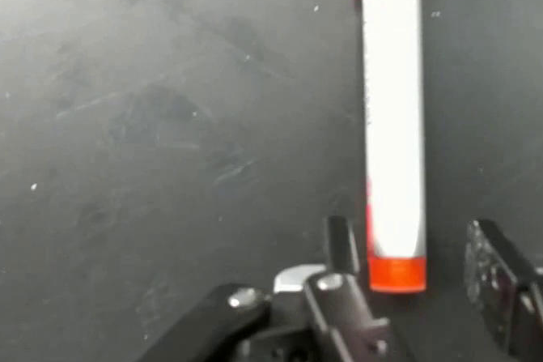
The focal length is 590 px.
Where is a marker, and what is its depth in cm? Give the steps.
Position in the image: (392, 115)
Edges: (364, 95), (423, 94)
Size in the image = √((423 - 364)² + (95 - 94)²) = 59 px
Actual size ≈ 1.7 cm
Distance = focal length × actual size / size in the image = 590 × 1.7 / 59 = 17.0 cm
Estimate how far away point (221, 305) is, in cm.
11.6
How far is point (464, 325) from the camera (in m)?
0.178
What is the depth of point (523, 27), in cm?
18.3
